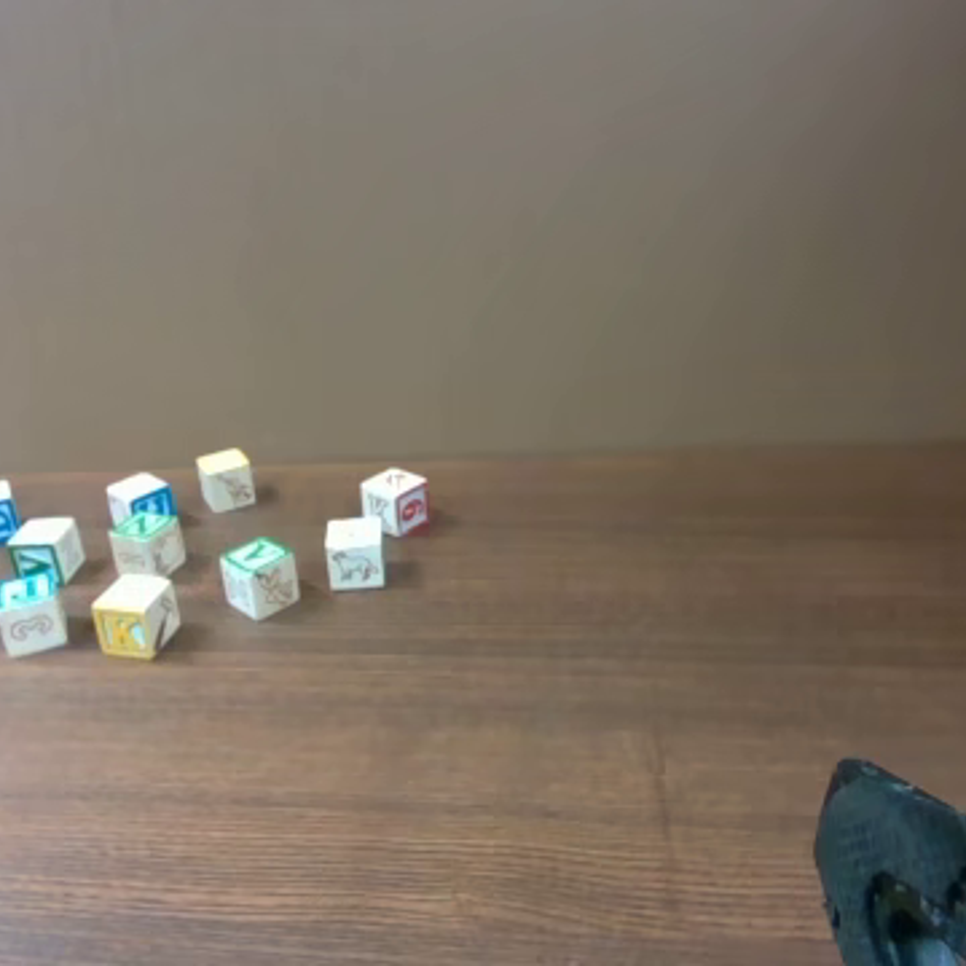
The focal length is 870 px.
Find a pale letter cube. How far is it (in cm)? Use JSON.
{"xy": [261, 580], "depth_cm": 46.4}
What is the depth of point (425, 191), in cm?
57.1
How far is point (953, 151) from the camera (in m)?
0.53
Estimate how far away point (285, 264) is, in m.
0.60
